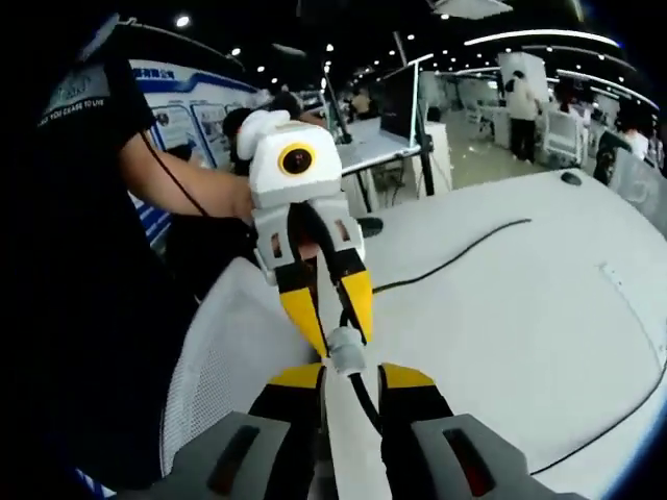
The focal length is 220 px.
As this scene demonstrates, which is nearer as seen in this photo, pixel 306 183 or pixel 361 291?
pixel 361 291

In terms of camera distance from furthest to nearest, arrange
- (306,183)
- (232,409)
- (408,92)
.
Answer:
(408,92), (232,409), (306,183)

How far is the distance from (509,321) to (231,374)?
391 millimetres

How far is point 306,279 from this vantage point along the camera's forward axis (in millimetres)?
150

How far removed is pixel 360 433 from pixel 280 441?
23.4 cm

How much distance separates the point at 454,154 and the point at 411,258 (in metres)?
3.321

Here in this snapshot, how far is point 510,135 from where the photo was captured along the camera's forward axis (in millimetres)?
2301

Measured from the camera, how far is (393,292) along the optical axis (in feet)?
1.211

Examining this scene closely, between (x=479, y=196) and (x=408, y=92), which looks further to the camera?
(x=479, y=196)

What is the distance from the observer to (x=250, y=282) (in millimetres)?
319

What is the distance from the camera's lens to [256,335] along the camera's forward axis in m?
0.290

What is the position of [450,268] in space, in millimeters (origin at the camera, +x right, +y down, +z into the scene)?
(194, 17, 368)

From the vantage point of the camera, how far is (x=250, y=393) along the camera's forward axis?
0.230 m

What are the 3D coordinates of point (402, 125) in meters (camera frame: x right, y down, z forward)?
(0.163, -0.368, 0.513)

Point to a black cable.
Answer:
(363,404)

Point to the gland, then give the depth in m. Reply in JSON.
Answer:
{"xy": [346, 350], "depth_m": 0.117}

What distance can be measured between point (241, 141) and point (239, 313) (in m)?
0.234

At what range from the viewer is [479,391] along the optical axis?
0.197 m

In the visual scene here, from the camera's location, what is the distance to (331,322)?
14.11 inches
